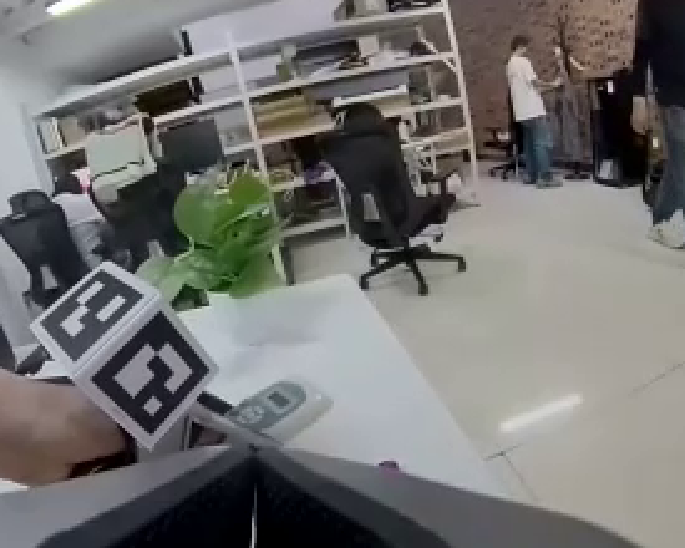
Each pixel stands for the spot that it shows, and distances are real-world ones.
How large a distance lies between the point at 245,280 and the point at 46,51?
164.54 inches

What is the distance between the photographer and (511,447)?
1.18 m

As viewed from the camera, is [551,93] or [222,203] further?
[551,93]

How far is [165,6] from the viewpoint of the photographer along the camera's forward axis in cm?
277.9

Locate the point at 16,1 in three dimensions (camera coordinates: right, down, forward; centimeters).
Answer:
(-267.3, -237.1, 197.2)

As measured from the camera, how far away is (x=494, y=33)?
158.12 inches

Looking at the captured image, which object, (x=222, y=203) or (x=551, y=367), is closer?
(x=222, y=203)

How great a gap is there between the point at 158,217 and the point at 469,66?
421.7 centimetres

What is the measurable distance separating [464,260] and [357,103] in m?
1.14

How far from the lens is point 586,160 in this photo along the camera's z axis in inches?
147.04

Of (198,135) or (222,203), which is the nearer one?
(222,203)

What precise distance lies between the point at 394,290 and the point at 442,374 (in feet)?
2.53

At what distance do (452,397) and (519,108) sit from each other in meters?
3.36

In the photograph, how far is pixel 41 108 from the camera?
7.917 feet

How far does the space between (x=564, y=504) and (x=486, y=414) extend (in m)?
0.42

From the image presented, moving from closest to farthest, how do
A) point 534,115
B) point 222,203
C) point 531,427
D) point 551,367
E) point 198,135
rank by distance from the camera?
point 222,203 → point 531,427 → point 551,367 → point 198,135 → point 534,115

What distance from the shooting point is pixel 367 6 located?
108.61 inches

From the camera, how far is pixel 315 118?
9.919 feet

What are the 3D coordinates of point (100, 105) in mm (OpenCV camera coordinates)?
(-2306, -1661, 2964)

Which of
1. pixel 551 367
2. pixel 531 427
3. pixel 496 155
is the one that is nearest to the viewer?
pixel 531 427

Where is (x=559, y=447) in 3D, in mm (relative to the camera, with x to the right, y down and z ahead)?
(719, 556, 1141)

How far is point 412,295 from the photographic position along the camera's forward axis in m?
2.18

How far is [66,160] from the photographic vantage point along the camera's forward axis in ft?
9.00
